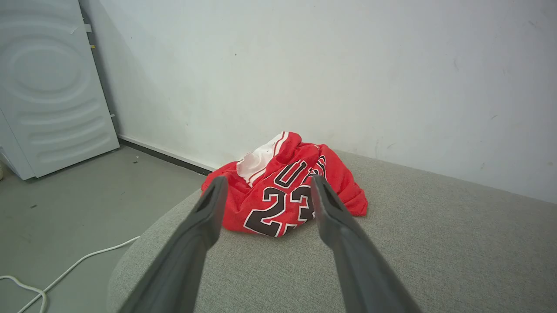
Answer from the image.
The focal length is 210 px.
* **pixel (147, 38) range from camera:** 94 centimetres.
* **more distant: pixel (211, 122) or pixel (395, 203):** Pixel (211, 122).
* **pixel (509, 206) distance to camera:** 35 centimetres.
* **pixel (152, 29) distance to camera:** 90 centimetres.
* **pixel (55, 24) depth:** 92 centimetres.
* **pixel (266, 268) depth from viewpoint:** 26 centimetres.
* **pixel (266, 268) to pixel (211, 122) straight line:** 80 centimetres.
